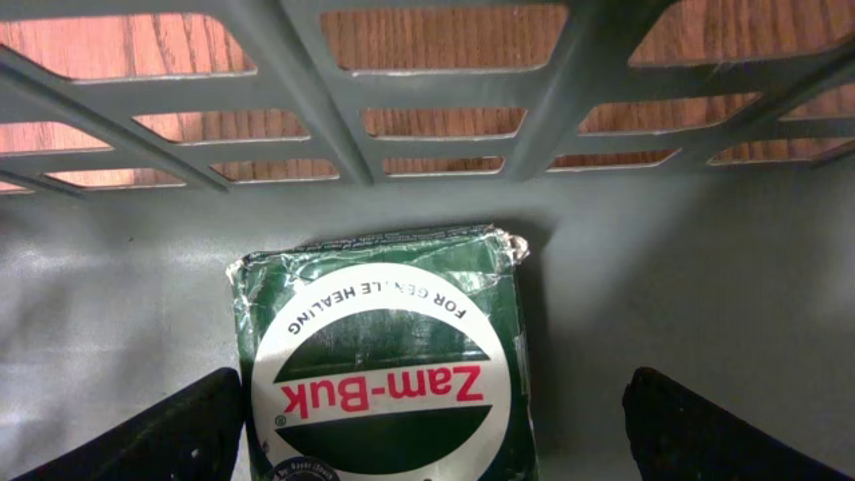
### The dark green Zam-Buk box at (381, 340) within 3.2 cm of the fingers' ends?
Yes

